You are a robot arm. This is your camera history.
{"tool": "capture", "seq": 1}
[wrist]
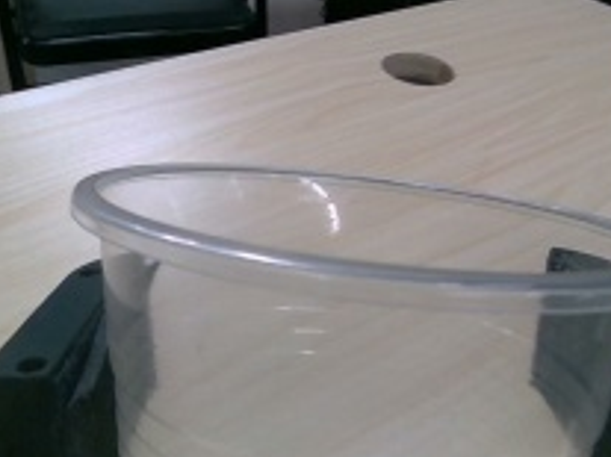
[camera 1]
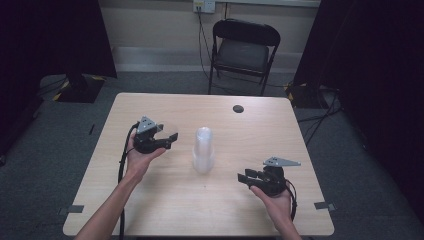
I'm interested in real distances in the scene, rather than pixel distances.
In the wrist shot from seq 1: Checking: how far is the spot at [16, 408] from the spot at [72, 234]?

About 22.0 centimeters.

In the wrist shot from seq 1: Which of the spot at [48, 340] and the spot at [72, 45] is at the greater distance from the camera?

The spot at [72, 45].

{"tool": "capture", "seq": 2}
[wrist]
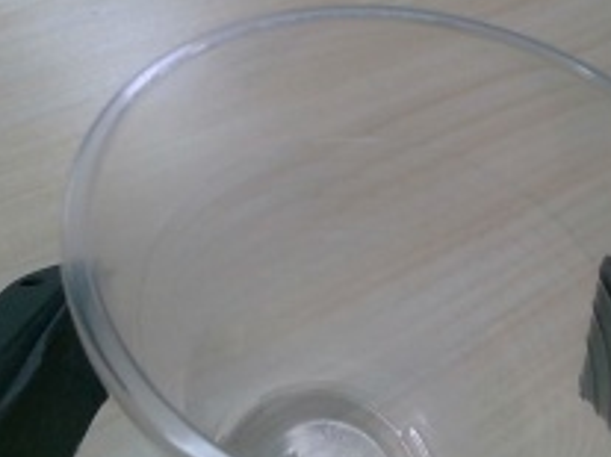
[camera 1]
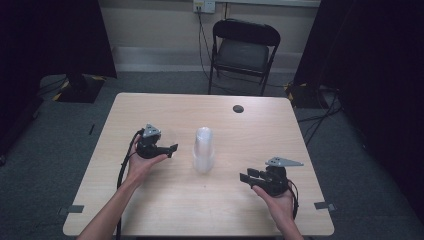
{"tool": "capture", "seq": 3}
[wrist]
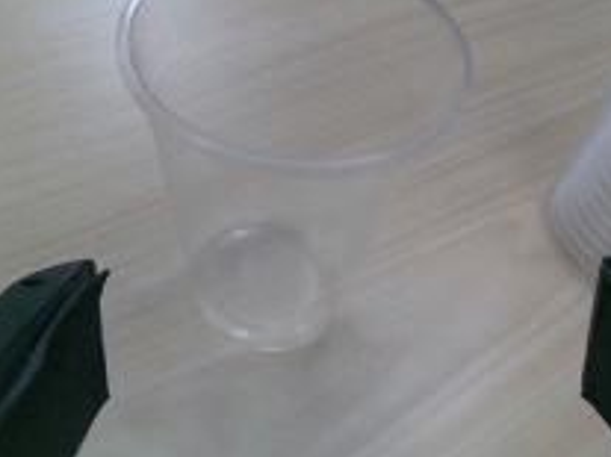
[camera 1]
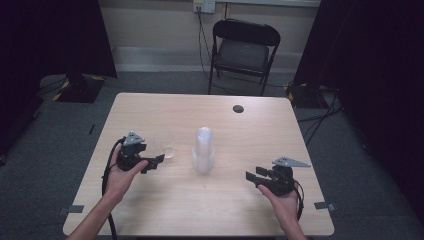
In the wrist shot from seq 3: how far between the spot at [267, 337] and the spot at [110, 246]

About 5.9 centimeters.

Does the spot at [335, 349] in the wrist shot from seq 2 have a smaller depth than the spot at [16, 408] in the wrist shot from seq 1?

No.

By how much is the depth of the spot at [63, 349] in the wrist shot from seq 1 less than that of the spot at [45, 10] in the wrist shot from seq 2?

17.4 centimeters.

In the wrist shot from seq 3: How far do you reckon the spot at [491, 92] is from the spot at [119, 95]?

About 15.3 centimeters.

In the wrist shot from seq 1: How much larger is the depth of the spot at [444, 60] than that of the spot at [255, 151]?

About 11.2 centimeters.

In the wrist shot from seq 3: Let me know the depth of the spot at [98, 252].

About 20.3 centimeters.

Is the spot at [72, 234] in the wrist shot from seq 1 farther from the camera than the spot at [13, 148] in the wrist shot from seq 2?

Yes.

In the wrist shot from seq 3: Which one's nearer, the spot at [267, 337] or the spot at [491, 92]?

The spot at [267, 337].

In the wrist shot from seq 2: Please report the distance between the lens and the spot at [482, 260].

About 18.4 centimeters.

